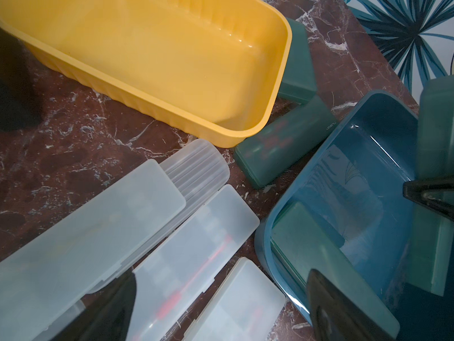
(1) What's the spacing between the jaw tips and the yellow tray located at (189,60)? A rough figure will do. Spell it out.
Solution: thirty-three centimetres
